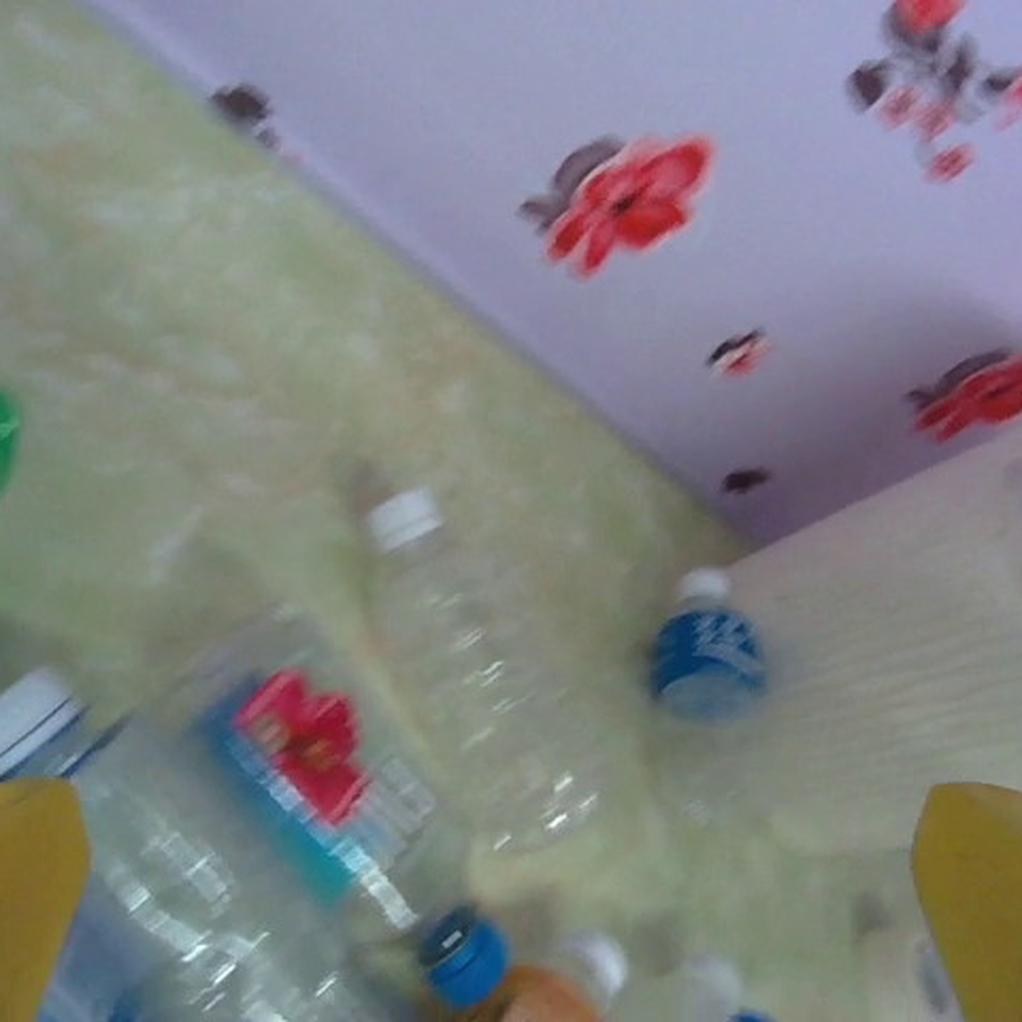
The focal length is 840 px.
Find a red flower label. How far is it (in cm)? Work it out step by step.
Pixel: (305, 733)
Edge pixels: (266, 682), (363, 792)
Apparent size = sqrt((363 - 266)^2 + (792 - 682)^2) = 147 px
True size: about 5.0 cm
Depth = focal length * true size / apparent size = 840 * 5.0 / 147 = 28.6 cm
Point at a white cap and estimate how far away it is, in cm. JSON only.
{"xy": [35, 707], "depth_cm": 23.1}
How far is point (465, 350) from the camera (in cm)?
53.1
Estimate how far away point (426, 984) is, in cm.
32.6
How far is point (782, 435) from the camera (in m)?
0.678
